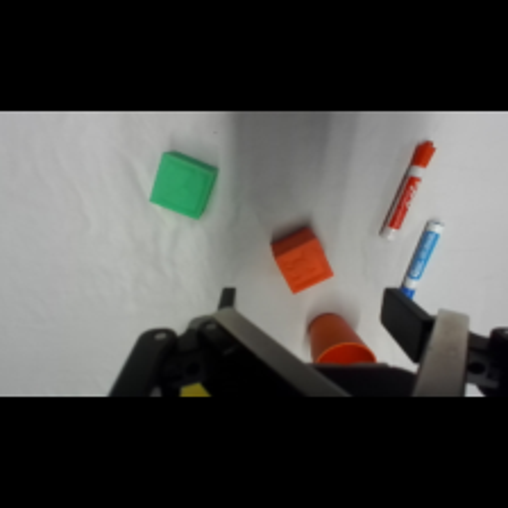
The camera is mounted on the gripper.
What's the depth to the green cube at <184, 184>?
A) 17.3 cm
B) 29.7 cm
B
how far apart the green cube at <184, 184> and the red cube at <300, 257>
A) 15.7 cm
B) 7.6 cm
A
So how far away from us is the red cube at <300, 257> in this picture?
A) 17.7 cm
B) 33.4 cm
B
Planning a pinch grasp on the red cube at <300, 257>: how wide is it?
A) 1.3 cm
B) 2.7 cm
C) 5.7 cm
C
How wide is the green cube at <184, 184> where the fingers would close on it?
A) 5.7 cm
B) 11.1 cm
A
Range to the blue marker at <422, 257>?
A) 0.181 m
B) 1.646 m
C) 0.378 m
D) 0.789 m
C
